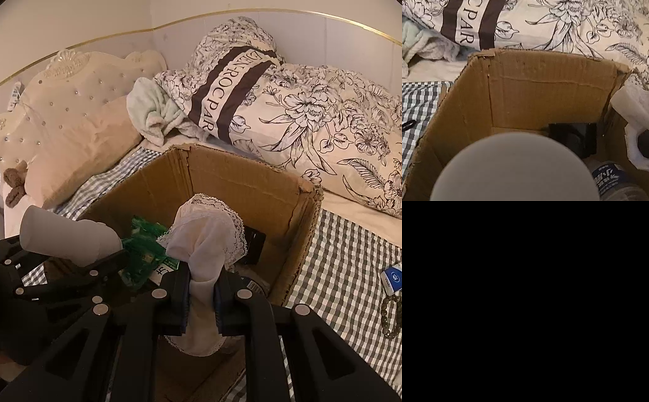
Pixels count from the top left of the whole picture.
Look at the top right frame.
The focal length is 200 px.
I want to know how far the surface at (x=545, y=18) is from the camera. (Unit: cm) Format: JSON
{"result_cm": 41.9}
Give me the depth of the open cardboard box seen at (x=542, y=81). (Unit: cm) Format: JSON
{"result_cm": 27.6}
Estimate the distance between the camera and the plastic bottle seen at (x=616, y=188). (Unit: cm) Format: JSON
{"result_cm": 17.1}
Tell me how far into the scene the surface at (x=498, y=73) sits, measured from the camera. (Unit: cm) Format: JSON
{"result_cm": 27.2}
